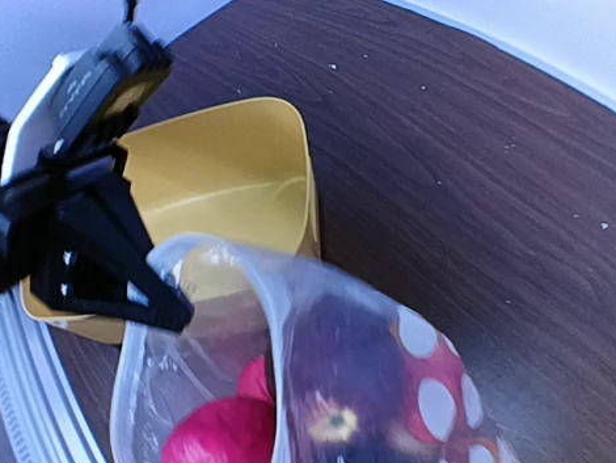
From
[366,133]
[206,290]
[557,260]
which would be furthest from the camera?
[366,133]

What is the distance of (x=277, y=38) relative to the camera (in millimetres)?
682

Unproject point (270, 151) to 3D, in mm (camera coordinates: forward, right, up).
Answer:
(476, -41, 86)

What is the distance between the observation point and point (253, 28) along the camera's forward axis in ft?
2.367

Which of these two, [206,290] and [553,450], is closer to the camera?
[206,290]

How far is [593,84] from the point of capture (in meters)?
0.469

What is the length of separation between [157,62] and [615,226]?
43.0 centimetres

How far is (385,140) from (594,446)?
38.8 cm

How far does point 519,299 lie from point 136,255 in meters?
0.327

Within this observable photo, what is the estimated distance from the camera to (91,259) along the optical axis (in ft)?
0.648

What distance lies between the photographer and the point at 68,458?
405mm

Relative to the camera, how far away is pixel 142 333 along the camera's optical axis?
21.4 centimetres

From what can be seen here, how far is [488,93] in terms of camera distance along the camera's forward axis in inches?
19.87

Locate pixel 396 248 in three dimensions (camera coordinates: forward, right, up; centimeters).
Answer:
(43.2, 8.7, -1.6)

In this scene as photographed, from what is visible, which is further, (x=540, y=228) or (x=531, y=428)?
(x=540, y=228)

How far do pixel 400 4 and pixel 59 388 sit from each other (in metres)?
0.740

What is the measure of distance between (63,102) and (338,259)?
33.0 cm

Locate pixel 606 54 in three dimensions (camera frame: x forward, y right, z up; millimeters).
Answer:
(425, 355, 221)

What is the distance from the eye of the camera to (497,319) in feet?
1.204

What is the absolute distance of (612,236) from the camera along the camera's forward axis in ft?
1.213

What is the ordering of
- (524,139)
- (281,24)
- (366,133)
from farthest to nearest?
(281,24), (366,133), (524,139)

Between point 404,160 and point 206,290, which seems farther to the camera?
point 404,160

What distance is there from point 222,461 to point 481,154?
408mm
